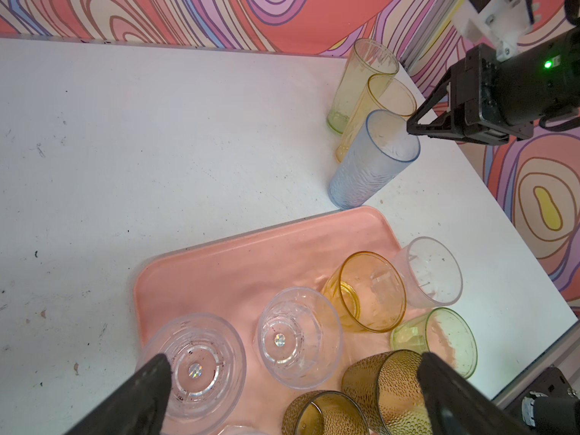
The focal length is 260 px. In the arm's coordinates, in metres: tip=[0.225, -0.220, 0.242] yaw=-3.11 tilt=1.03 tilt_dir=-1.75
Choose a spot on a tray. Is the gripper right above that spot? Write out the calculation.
Tray: pixel (224, 278)
Where the gripper would land: (237, 377)
Error right in the picture ≈ -0.015 m
Error up in the picture ≈ 0.104 m
Picture right, in the arm's axes = (cos(yaw), sin(yaw)) = (cos(-3.11), sin(-3.11)) = (-1.000, -0.032)
Picture up, in the arm's axes = (-sin(yaw), cos(yaw)) = (0.032, -1.000)
Move = error right × picture right + error up × picture up = -0.015 × (-1.000, -0.032) + 0.104 × (0.032, -1.000) = (0.018, -0.104) m
New position = tip + move = (0.225, -0.220) + (0.018, -0.104) = (0.243, -0.324) m
Distance to move = √(0.018² + (-0.104)²) = 0.106 m
Lined up (within 0.02 m)? 0.106 ≥ 0.02, so no
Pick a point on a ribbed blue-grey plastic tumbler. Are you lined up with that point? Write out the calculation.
Ribbed blue-grey plastic tumbler: pixel (399, 148)
Where the gripper would land: (237, 377)
Error right in the picture ≈ 0.203 m
Error up in the picture ≈ 0.276 m
Picture right, in the arm's axes = (cos(yaw), sin(yaw)) = (cos(-3.11), sin(-3.11)) = (-1.000, -0.032)
Picture up, in the arm's axes = (-sin(yaw), cos(yaw)) = (0.032, -1.000)
Move = error right × picture right + error up × picture up = 0.203 × (-1.000, -0.032) + 0.276 × (0.032, -1.000) = (-0.194, -0.282) m
New position = tip + move = (0.225, -0.220) + (-0.194, -0.282) = (0.031, -0.502) m
Distance to move = √((-0.194)² + (-0.282)²) = 0.342 m
Lined up (within 0.02 m)? 0.342 ≥ 0.02, so no
